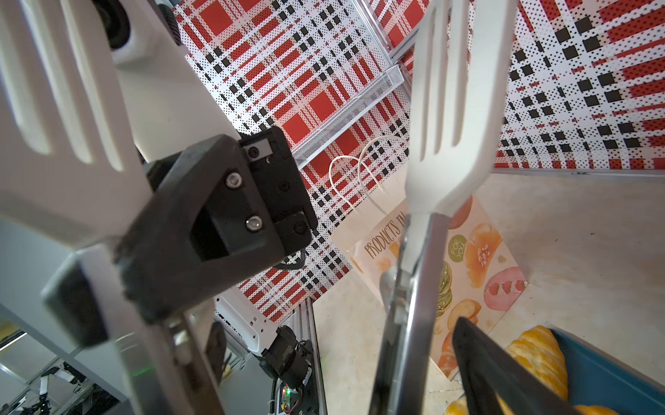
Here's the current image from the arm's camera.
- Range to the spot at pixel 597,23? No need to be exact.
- Roughly 37 centimeters.
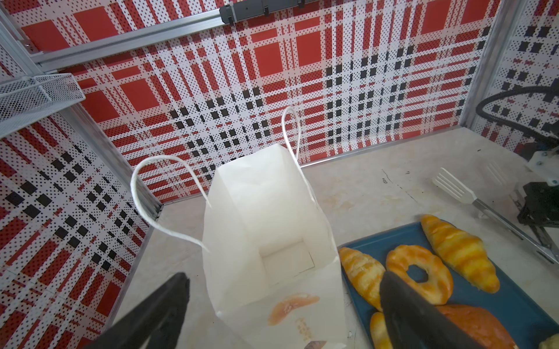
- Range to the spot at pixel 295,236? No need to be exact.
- Roughly 47 centimeters.
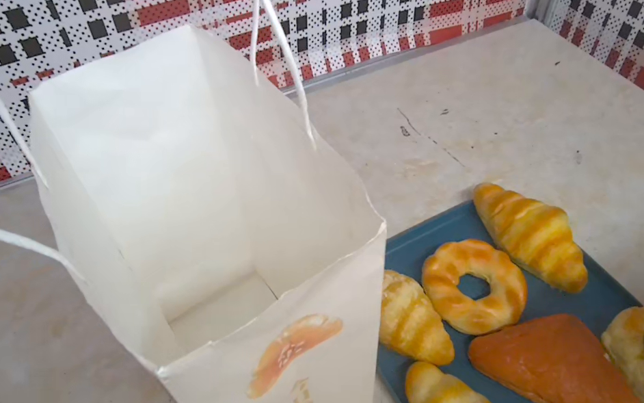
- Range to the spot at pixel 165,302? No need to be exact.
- Roughly 45 centimeters.
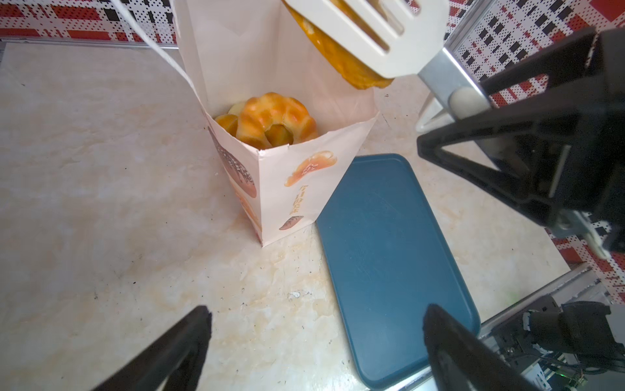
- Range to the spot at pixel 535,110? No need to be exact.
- Roughly 10 centimeters.
